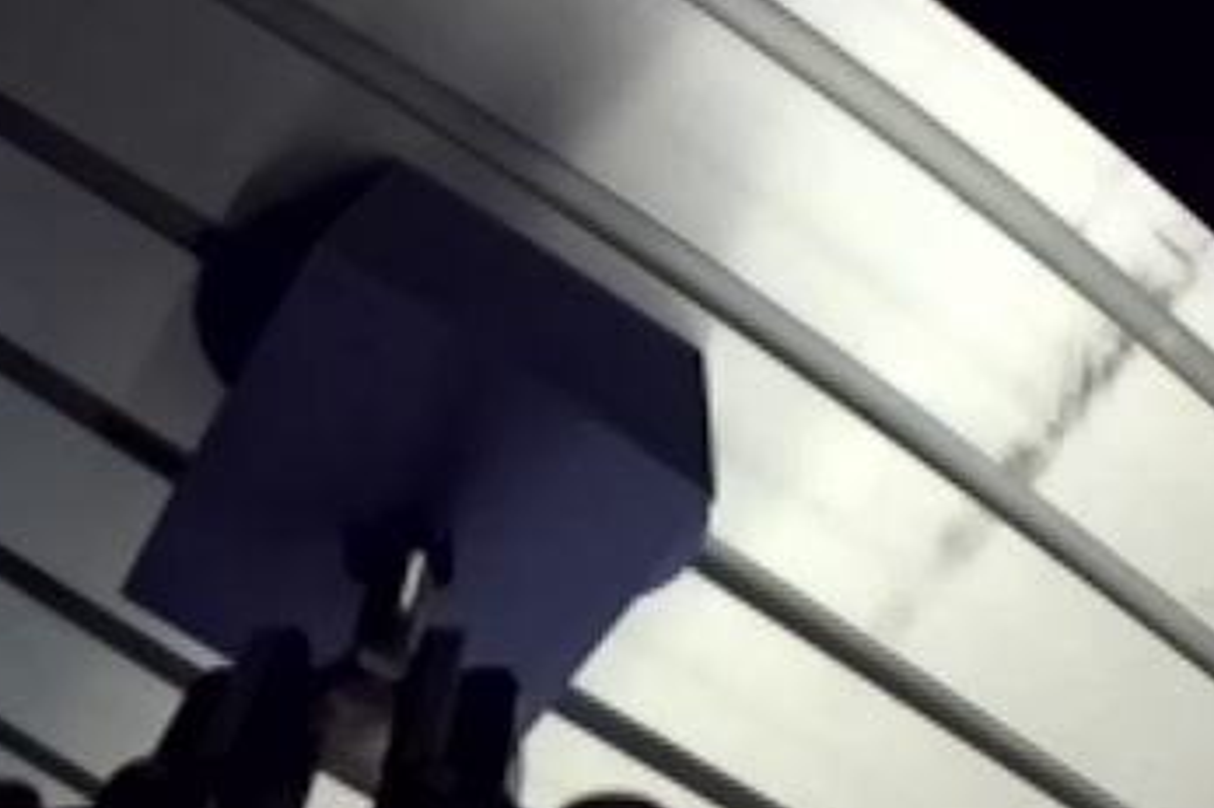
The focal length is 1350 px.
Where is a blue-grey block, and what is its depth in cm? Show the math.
Pixel: (463, 397)
Opposite edges: (231, 387), (708, 512)
Size in the image = sqrt((708 - 231)^2 + (512 - 387)^2) = 493 px
Physical size ≈ 7.8 cm
Depth = focal length * physical size / size in the image = 1350 * 7.8 / 493 = 21.4 cm
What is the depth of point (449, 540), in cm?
21.7
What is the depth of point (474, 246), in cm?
24.0
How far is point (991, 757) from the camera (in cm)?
31.8
